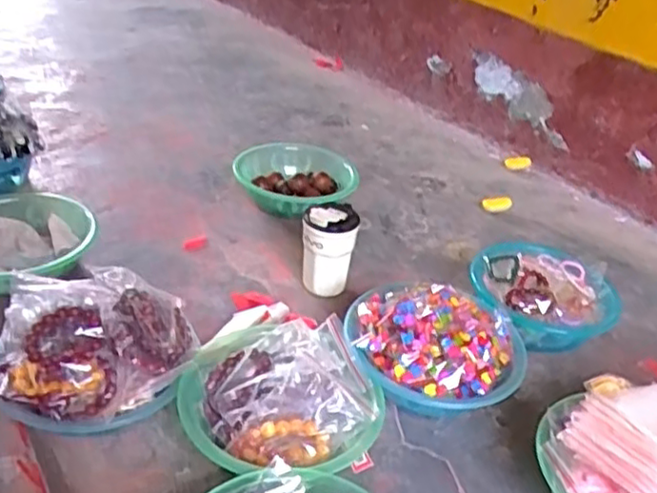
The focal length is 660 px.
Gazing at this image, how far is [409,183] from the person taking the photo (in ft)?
4.625

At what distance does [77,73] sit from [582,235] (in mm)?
1478

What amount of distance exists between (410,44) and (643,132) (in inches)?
25.76

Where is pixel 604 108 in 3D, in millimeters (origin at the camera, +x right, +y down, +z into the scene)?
(574, -288, 1382)

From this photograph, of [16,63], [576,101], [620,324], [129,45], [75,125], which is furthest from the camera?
[16,63]

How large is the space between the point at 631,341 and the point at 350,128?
85.2 centimetres

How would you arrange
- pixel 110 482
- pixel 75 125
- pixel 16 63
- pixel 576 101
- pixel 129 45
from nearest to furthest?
pixel 110 482 → pixel 576 101 → pixel 75 125 → pixel 129 45 → pixel 16 63

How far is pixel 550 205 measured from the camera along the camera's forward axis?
145.3cm

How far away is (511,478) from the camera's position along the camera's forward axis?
2.626ft

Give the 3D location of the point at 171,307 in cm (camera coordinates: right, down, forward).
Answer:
(-19.9, 7.8, 84.3)

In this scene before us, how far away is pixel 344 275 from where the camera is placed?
105.4 cm

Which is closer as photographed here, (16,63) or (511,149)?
(511,149)

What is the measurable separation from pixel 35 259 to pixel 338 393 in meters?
0.568

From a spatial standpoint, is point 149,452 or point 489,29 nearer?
point 149,452

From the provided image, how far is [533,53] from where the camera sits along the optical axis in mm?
1476

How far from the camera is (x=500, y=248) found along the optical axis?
1.091m

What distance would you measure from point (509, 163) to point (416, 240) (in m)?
0.458

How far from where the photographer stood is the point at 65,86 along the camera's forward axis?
1920 millimetres

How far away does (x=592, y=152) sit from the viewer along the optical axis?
1443 mm

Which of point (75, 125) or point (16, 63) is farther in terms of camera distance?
point (16, 63)

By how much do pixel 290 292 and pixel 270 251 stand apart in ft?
0.402

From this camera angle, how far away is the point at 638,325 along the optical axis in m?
1.063

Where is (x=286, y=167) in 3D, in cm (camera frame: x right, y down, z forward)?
(-8.6, -16.1, 134.6)
